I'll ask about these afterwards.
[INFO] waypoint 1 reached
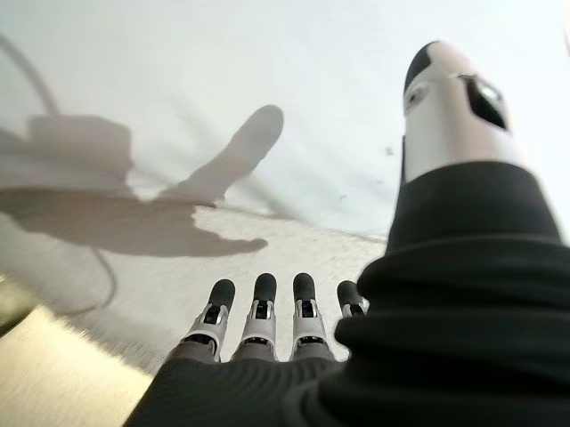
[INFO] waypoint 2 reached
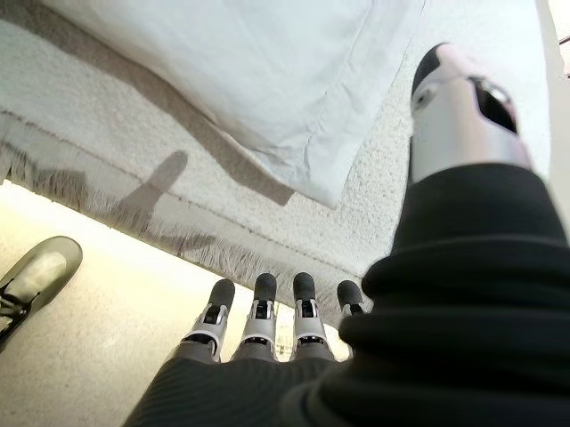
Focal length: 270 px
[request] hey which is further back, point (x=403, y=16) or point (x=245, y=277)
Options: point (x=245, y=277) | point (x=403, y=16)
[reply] point (x=245, y=277)
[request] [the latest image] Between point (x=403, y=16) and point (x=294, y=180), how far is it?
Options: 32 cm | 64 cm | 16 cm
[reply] 16 cm
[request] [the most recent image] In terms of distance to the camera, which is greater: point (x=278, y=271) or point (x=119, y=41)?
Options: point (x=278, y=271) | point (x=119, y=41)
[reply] point (x=278, y=271)
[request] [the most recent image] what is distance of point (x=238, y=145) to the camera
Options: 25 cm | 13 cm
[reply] 25 cm
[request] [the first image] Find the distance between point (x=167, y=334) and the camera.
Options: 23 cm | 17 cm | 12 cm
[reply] 23 cm
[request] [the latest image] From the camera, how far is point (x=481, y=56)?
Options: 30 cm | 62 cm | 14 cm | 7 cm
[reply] 30 cm
